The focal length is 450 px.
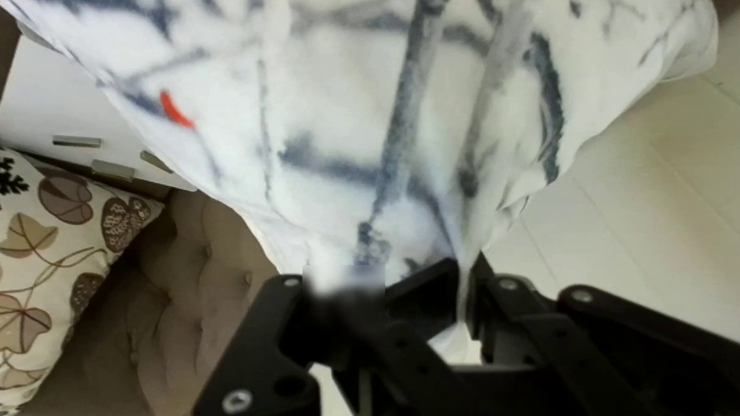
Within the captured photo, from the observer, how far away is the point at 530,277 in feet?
1.762

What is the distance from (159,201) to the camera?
2.740 feet

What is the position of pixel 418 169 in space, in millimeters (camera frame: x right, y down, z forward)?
(15, -12, 139)

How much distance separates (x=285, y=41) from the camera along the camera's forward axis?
0.425 feet

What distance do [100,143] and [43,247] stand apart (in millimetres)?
170

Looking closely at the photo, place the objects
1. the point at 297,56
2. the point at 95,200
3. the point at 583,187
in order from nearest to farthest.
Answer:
the point at 297,56
the point at 583,187
the point at 95,200

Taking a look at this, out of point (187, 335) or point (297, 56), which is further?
point (187, 335)

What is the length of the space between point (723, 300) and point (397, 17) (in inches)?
17.09

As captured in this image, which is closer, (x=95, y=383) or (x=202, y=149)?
(x=202, y=149)

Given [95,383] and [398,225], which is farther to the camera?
[95,383]

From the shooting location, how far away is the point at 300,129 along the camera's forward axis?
13.4 centimetres

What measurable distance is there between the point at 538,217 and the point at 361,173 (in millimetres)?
468

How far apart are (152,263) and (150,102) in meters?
0.853

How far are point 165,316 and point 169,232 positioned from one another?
0.163 meters

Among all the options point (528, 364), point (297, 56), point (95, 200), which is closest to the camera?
point (528, 364)

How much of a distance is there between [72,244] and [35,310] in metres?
0.102

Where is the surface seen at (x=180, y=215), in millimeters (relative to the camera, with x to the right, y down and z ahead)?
(-363, 14, 863)

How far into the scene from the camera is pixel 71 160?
27.66 inches

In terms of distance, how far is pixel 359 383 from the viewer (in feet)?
0.360

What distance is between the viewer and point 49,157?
27.26 inches

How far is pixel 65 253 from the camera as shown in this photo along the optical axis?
66.5cm

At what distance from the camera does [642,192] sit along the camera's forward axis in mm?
477

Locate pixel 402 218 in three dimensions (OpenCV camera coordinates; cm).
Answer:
(1.0, 0.4, 14.4)
